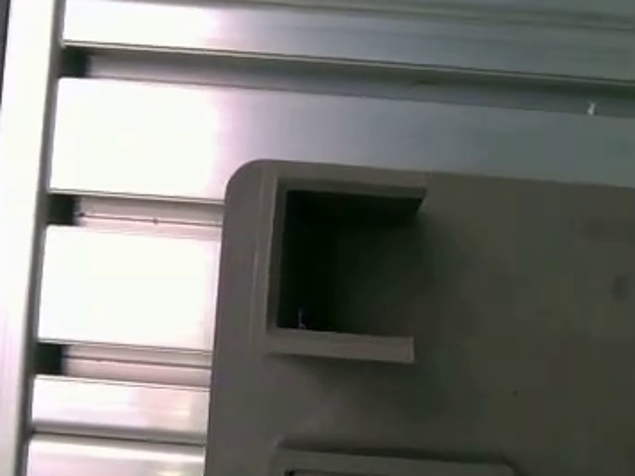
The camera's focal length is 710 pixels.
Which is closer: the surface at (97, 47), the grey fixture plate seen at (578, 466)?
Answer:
grey fixture plate seen at (578, 466)
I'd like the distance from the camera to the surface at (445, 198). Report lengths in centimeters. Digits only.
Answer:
18.1
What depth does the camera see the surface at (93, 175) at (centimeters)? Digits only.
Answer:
19.3
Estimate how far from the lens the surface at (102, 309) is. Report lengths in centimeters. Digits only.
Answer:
18.8
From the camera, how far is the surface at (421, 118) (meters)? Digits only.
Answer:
0.190
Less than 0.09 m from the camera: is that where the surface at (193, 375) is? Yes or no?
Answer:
no
